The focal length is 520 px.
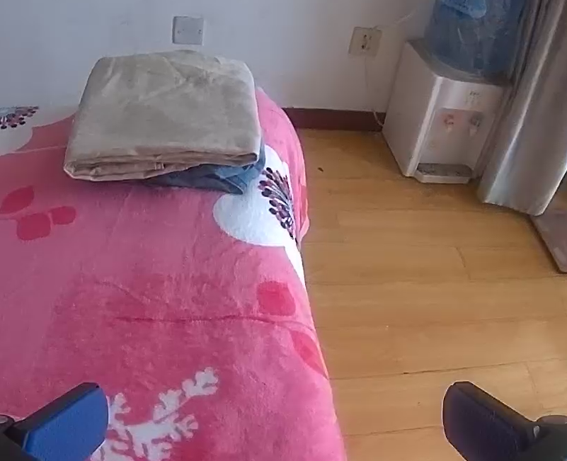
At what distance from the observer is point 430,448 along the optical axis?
0.903 metres

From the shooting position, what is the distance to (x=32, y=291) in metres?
0.432

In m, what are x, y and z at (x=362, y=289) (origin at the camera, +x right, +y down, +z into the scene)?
(0.178, 0.131, 1.180)

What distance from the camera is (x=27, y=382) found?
365 millimetres

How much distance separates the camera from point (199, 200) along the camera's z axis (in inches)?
21.40

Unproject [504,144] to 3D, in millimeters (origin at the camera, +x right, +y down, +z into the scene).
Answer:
(595, -237, 1339)

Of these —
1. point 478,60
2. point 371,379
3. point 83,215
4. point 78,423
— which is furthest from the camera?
point 478,60

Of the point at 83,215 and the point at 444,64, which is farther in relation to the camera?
the point at 444,64

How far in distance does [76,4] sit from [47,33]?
0.115m

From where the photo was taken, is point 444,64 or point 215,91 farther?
point 444,64

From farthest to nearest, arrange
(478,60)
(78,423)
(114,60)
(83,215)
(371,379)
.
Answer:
(478,60), (371,379), (114,60), (83,215), (78,423)

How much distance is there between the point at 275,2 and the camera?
1333mm

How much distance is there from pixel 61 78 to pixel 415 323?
1140 mm

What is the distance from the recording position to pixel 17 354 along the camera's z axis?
15.04 inches

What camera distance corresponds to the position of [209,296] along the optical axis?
45.0cm

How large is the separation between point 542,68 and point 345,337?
2.702 ft

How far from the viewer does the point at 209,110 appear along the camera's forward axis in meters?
0.586

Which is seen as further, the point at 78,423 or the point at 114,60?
the point at 114,60

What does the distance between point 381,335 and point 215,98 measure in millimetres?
674

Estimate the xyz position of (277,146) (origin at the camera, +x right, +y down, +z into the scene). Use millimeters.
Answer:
(-7, -100, 635)

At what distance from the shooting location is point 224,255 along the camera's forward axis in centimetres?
48.9

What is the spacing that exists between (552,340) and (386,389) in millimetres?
465

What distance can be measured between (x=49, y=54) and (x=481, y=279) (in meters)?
1.287
